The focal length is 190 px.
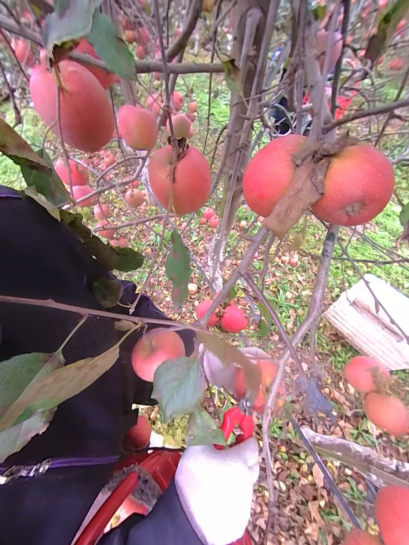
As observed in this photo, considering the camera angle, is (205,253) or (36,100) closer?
(36,100)

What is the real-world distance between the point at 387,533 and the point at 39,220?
1.820 ft

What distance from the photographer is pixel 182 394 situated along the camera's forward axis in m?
0.17

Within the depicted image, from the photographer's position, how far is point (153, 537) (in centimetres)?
17.5

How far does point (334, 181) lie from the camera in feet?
0.46

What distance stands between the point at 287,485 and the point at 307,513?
0.363ft

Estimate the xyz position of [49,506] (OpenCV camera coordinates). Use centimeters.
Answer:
(-13.3, 20.0, 16.4)

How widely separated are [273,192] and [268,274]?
4.834 feet

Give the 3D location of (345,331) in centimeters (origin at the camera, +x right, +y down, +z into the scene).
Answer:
(95.2, 39.7, 129.6)

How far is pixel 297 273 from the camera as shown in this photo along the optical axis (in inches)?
64.08

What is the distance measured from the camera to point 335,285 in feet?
5.11

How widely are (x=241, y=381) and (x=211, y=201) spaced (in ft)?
6.59

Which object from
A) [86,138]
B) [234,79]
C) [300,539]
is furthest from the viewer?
[300,539]

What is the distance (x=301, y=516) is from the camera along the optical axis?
0.86 metres

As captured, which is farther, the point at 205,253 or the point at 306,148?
the point at 205,253

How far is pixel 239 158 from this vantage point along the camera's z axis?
531mm

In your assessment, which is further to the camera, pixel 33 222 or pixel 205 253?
pixel 205 253

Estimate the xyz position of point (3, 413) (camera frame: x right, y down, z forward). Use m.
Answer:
(-0.116, 0.082, 0.112)

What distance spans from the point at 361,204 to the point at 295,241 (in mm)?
86

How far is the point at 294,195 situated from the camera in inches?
6.15

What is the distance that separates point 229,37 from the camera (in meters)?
0.35

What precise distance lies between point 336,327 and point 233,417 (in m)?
1.41

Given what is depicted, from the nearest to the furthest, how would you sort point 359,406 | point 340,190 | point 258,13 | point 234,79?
point 340,190 → point 258,13 → point 234,79 → point 359,406
